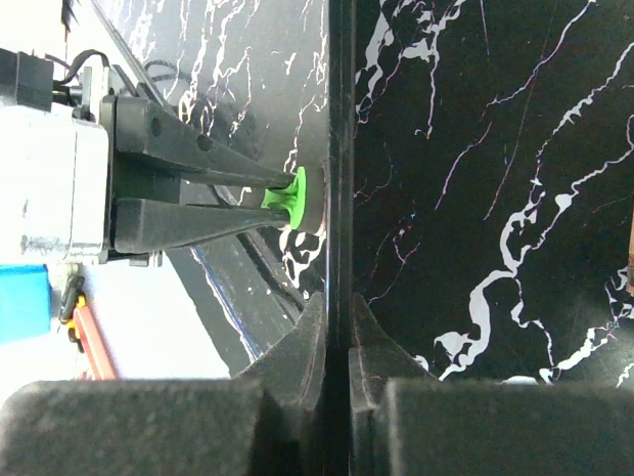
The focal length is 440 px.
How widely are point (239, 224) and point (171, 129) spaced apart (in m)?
0.060

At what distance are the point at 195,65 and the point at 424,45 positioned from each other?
0.871 ft

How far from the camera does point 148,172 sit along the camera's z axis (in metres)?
0.206

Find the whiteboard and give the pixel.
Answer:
[340,147]

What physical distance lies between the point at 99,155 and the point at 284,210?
0.114 m

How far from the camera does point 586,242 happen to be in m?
0.184

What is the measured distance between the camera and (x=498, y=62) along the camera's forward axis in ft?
0.676

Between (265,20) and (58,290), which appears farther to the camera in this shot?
(58,290)

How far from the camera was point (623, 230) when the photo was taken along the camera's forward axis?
173 mm

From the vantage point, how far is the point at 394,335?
0.898 feet

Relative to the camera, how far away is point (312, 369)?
85mm

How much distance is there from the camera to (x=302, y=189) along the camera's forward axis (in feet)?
0.795

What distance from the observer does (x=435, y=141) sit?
9.34 inches

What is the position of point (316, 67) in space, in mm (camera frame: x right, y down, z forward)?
(0, -115, 301)

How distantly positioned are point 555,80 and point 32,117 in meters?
0.195

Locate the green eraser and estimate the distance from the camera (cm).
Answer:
(297, 195), 25.4 cm

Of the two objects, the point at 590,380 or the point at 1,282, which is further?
the point at 1,282

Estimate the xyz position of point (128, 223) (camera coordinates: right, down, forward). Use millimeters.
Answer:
(-75, -6, 181)

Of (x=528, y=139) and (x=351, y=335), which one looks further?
(x=528, y=139)
